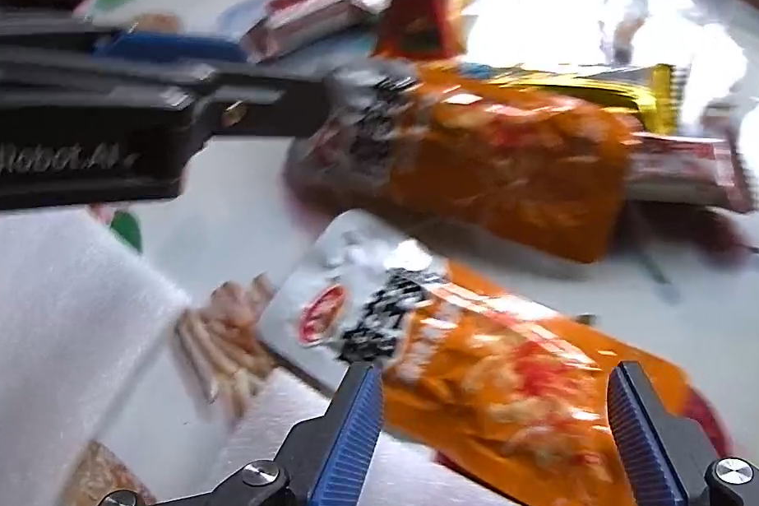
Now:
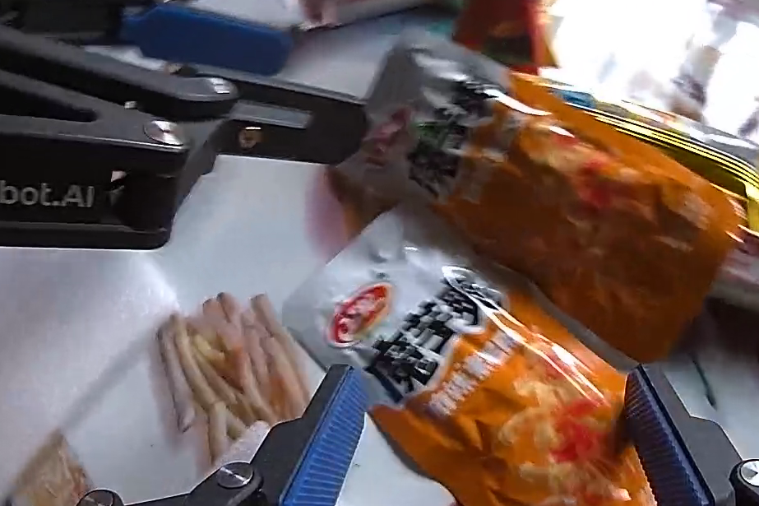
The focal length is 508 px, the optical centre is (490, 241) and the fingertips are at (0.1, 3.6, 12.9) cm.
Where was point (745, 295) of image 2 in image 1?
[661, 188]
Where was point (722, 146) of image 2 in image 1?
[608, 75]
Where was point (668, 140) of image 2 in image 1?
[557, 82]
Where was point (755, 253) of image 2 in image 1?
[659, 151]
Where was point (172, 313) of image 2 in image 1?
[184, 309]
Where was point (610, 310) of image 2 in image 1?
[543, 226]
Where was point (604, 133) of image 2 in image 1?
[504, 91]
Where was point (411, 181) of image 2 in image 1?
[354, 172]
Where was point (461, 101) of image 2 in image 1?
[383, 97]
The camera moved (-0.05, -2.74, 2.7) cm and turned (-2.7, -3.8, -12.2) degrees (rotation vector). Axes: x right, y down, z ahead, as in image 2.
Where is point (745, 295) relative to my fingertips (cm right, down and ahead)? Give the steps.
Same point in image 1: (661, 188)
Lens distortion: too large to triangulate
Depth: about 12.8 cm
Right of the camera: about 7.1 cm
Down from the camera: about 1.5 cm
From the fingertips = (right, down, depth) - fingertips = (7.1, 1.5, 12.8) - (0.1, 3.6, 12.9) = (7.0, -2.1, -0.1) cm
Would the fingertips close on that exact spot? no
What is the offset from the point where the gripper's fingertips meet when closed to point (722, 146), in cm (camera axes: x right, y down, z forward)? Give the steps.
Same point in image 1: (608, 75)
Lens distortion: significant, but it mostly cancels in the depth
With the camera's turn undone = (608, 75) rotated by (2.7, 3.8, 12.2) degrees = (683, 78)
Parallax in y = 78 - 146 = -68 px
Pixels from centre = 78 - 241 = -163 px
Depth = (focal length * move down - pixels from centre * move ahead) / parallax = (508 * (-2.74) - (-163) * 2.7) / (-68) = (-1391.92 - (-440.1)) / (-68) = -951.82 / (-68) = 14.0 cm
Right of the camera: about 7.0 cm
Down from the camera: about -2.9 cm
From the fingertips = (right, down, depth) - fingertips = (7.0, -2.9, 14.0) - (0.1, 3.6, 12.9) = (6.9, -6.5, 1.1) cm
Would the fingertips close on that exact spot? no
